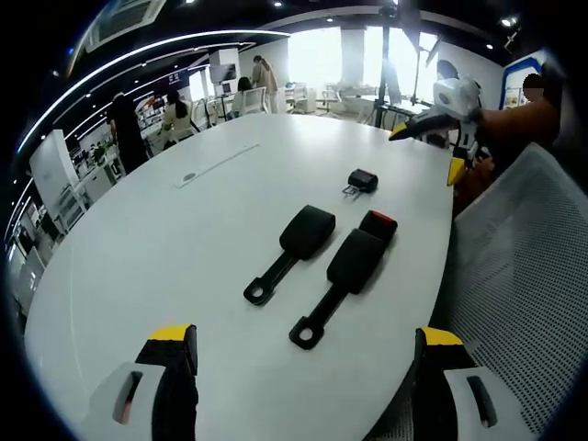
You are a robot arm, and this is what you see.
sensor-to-point at (313,170) distance (millimeters): 401
sensor-to-point at (261,110) distance (millimeters): 2375
farther item, the point at (152,199) vs the point at (205,120): point at (205,120)
Euclidean distance the point at (326,192) to the point at (164,231) (millimeters): 299
range to the point at (164,231) (millimeters): 280
the point at (313,170) to the point at (280,333) dist (millimeters): 327
distance the point at (261,110) to the point at (205,120) (millimeters): 989
